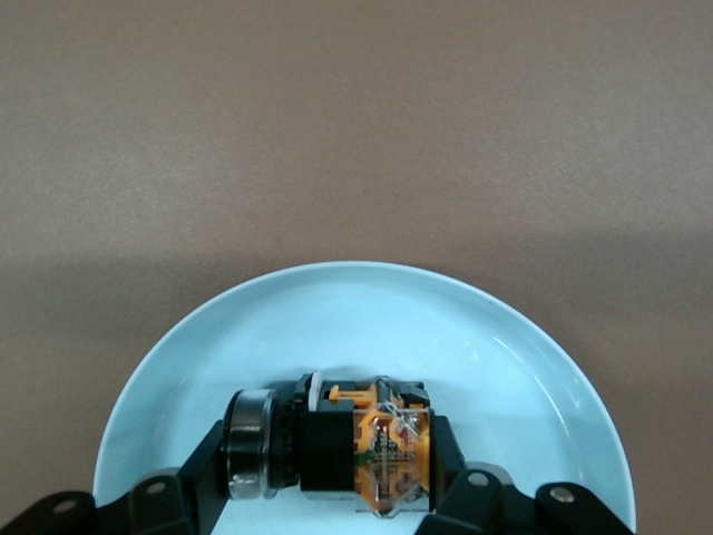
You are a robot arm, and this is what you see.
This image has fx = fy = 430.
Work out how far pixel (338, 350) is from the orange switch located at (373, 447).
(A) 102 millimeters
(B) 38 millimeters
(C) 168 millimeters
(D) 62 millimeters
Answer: B
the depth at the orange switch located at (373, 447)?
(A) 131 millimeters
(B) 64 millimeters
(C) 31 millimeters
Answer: A
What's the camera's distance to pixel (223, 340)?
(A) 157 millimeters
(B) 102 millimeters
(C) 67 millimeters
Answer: A
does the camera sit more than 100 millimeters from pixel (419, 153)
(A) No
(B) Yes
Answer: B
